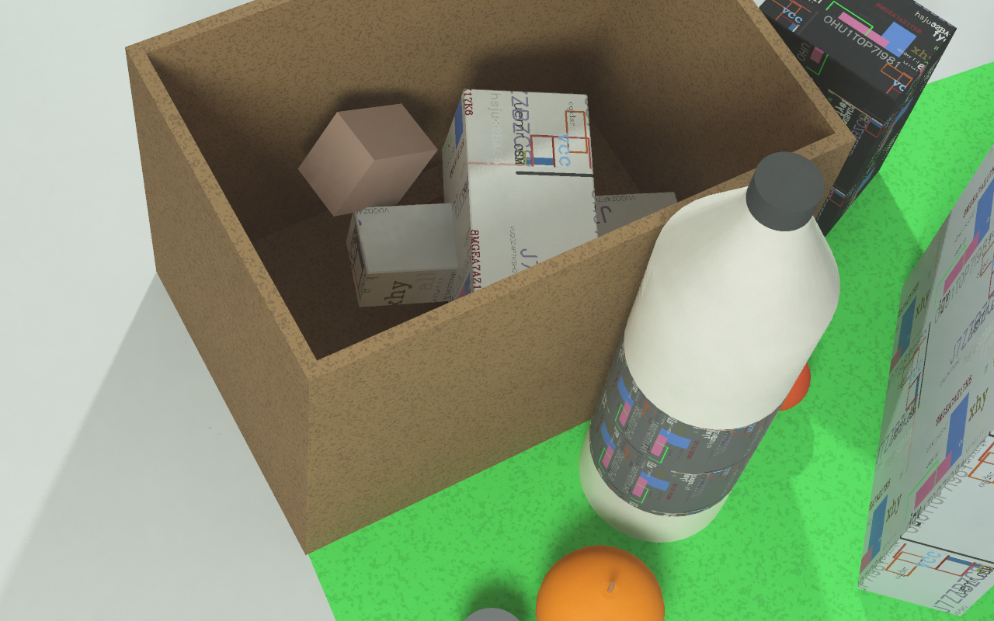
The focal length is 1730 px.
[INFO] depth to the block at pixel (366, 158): 91.3cm
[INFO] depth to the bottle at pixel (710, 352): 77.8cm
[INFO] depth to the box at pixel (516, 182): 91.9cm
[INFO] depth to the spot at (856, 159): 101.0cm
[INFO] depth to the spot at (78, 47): 109.7cm
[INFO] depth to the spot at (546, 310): 83.3cm
